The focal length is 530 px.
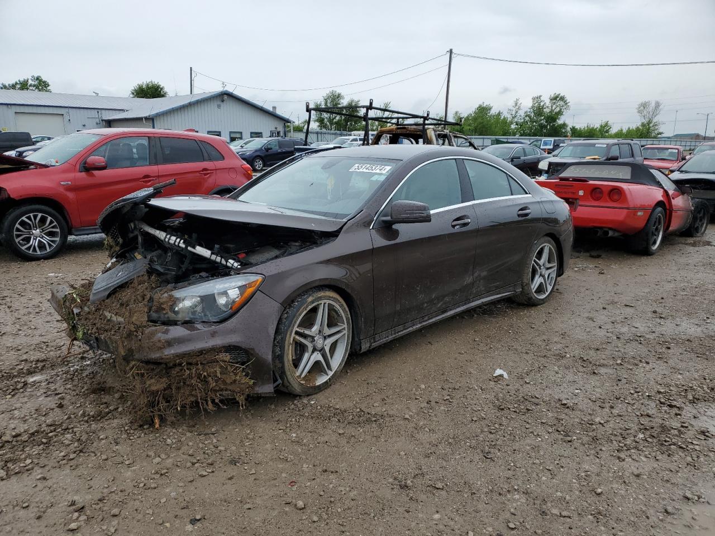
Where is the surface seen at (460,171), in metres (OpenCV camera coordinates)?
(0.87, -0.82, 4.54)

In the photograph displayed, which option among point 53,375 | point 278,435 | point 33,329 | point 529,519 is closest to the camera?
point 529,519

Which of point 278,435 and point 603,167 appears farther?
point 603,167

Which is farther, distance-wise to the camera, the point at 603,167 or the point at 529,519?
the point at 603,167

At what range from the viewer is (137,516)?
2359 millimetres

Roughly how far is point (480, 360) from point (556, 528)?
6.06ft

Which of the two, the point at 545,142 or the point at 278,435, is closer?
the point at 278,435

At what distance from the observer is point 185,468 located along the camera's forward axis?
270 cm

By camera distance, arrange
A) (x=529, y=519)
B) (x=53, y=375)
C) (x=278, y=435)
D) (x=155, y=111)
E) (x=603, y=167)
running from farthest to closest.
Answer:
(x=155, y=111)
(x=603, y=167)
(x=53, y=375)
(x=278, y=435)
(x=529, y=519)

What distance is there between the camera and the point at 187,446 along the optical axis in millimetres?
2883

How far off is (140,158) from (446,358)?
18.8 ft

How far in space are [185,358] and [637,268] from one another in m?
6.58

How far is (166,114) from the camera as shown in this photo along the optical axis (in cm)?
3769

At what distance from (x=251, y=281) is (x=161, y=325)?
0.55 m

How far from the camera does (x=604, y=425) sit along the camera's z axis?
3230mm

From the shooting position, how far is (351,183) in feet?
13.4

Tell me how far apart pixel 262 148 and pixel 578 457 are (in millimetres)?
25435

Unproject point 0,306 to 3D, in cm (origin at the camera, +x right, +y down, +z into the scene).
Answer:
(-344, 37, 513)

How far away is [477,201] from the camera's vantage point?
4.59 meters

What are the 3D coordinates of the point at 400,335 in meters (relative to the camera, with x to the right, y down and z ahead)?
(0.32, 0.50, 3.98)

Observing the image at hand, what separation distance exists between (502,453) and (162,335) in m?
1.97

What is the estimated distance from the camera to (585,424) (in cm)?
323

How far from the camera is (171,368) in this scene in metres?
2.95
